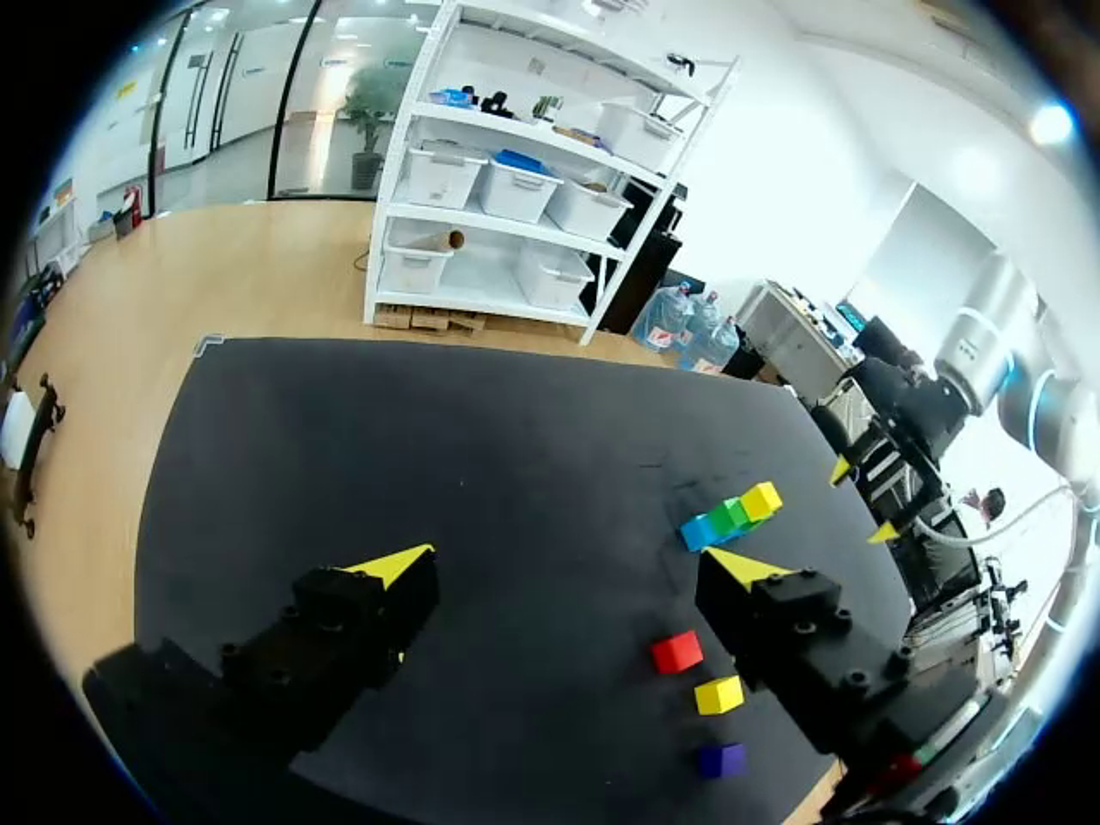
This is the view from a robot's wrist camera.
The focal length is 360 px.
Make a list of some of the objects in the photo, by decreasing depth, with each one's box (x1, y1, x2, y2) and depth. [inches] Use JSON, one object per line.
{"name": "plastic water bottle", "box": [631, 282, 693, 352], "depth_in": 79.2}
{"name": "plastic water bottle", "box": [677, 316, 739, 375], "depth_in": 78.8}
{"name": "plastic water bottle", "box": [674, 290, 722, 351], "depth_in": 77.1}
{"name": "white plastic bin", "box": [517, 241, 595, 309], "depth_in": 62.2}
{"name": "white metal shelf", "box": [376, 251, 590, 327], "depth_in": 62.1}
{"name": "white plastic bin", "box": [547, 180, 632, 241], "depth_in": 52.6}
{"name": "white plastic bin", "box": [380, 242, 454, 294], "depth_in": 50.7}
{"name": "cardboard tube", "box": [406, 229, 464, 253], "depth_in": 49.3}
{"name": "white metal shelf", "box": [388, 182, 626, 261], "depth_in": 46.8}
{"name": "white plastic bin", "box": [481, 158, 562, 223], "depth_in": 46.6}
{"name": "white plastic bin", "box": [596, 103, 682, 170], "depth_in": 42.5}
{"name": "white plastic bin", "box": [407, 141, 488, 210], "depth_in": 40.7}
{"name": "white metal shelf", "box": [411, 101, 663, 186], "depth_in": 40.2}
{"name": "green cube", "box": [706, 498, 751, 536], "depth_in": 13.1}
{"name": "yellow cube", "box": [739, 481, 782, 522], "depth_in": 12.8}
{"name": "red cube", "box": [651, 631, 703, 674], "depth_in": 9.5}
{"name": "yellow cube", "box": [694, 675, 744, 715], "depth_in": 8.7}

